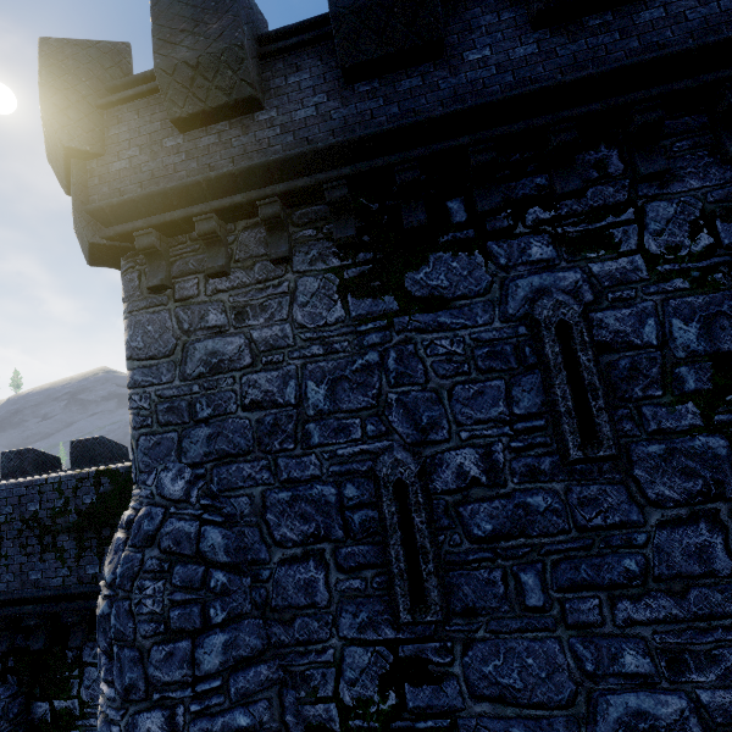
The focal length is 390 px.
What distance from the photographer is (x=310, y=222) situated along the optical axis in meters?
5.76

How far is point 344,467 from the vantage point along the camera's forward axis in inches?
208

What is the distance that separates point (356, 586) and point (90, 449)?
42.4 ft

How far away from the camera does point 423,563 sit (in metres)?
4.88

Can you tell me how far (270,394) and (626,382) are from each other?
182 inches

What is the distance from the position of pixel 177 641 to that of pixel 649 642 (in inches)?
219

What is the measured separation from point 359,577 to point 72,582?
7.57 metres

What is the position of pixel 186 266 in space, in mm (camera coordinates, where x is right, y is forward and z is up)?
(-2812, 6038, 1553)

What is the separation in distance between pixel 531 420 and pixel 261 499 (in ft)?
12.3

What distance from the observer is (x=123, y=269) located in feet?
20.7

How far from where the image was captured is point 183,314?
5.95 metres

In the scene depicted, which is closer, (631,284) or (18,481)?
(631,284)

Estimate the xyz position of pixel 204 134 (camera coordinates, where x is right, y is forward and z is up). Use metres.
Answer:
(-2.39, 5.67, 3.41)

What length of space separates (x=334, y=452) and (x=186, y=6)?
6.54 m

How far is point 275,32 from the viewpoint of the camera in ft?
18.6

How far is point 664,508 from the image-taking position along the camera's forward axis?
4.60 m

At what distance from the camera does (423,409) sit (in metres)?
5.19

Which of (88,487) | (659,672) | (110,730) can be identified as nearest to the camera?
(659,672)

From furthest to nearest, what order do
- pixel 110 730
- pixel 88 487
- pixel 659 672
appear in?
pixel 88 487
pixel 110 730
pixel 659 672

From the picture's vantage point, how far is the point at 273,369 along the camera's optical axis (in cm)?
561

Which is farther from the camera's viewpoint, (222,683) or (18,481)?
(18,481)

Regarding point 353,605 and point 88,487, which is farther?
point 88,487

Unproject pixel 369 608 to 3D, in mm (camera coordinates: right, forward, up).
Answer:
(36, 5037, -3085)
